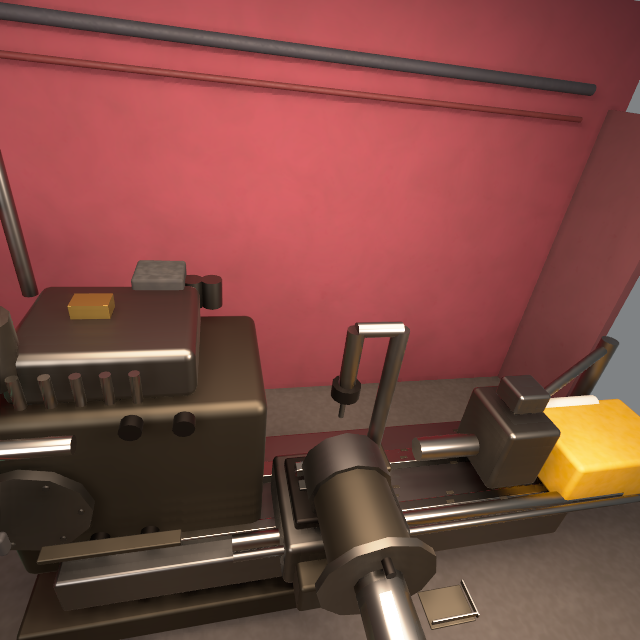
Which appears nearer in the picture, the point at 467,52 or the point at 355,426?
the point at 467,52

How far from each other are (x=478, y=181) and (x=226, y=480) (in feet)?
8.542

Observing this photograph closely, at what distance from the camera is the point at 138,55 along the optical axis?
225.1 centimetres

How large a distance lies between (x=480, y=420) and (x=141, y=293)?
1797 mm

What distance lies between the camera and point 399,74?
2564 mm

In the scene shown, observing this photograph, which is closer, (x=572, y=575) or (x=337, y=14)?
(x=337, y=14)

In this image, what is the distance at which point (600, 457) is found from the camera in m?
2.178

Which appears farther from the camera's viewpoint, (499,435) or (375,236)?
(375,236)

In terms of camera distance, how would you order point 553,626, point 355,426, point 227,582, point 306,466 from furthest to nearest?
point 355,426 → point 553,626 → point 227,582 → point 306,466

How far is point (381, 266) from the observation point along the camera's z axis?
325.3 cm

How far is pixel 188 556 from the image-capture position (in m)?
1.880

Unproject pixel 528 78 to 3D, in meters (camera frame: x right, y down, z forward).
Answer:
(1.310, -1.517, 2.647)

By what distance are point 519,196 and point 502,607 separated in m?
2.708

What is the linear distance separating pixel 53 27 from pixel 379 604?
2.925m

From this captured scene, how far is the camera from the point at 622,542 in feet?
9.068

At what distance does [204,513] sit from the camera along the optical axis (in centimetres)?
189.3

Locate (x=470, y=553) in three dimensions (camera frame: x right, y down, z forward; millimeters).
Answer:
(923, 1432, 2585)

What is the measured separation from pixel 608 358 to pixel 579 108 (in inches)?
68.05

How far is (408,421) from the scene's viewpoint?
3.512 m

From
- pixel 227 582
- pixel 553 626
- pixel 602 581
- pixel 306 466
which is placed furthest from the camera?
pixel 602 581

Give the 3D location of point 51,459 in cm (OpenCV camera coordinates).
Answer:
(-98.6, 51.2, 154.7)

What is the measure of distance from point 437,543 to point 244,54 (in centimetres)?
284.2

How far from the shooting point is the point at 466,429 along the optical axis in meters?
2.364
